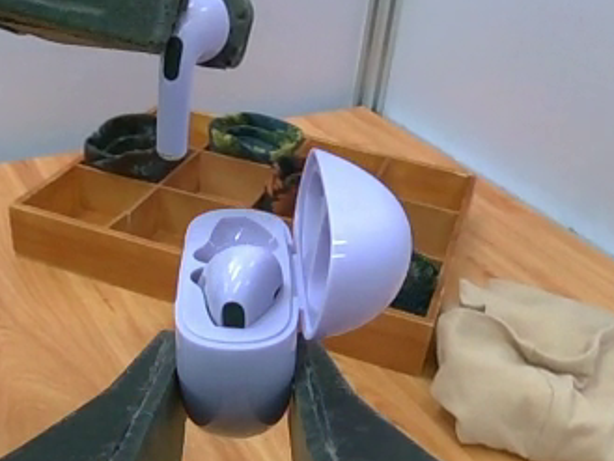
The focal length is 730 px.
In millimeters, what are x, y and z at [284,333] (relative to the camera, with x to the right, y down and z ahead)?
(-4, 16, 114)

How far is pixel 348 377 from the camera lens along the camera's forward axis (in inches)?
20.40

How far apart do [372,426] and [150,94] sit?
2.557ft

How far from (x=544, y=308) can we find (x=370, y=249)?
468 millimetres

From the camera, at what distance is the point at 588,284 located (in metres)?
0.663

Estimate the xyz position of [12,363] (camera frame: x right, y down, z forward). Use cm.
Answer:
(-20.4, 9.2, 48.8)

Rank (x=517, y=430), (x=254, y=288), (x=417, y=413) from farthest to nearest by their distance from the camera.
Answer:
1. (x=417, y=413)
2. (x=517, y=430)
3. (x=254, y=288)

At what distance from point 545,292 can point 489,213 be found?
0.176 m

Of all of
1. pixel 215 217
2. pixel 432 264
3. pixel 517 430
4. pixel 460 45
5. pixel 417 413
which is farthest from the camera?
pixel 460 45

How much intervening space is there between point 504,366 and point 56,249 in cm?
35.6

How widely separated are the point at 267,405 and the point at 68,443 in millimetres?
39

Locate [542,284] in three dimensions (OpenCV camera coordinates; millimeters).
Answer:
(209, 49, 657)

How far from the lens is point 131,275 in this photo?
56.8 centimetres

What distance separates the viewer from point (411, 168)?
730 mm

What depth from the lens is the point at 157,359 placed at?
124mm

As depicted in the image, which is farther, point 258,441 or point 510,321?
point 510,321

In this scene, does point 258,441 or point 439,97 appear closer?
point 258,441

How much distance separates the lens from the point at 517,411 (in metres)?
0.454

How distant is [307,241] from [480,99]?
0.762 meters

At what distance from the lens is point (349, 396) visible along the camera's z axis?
0.107m

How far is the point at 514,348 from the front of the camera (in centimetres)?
49.5

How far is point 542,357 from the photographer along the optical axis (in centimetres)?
48.7

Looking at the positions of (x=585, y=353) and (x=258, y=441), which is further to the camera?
(x=585, y=353)
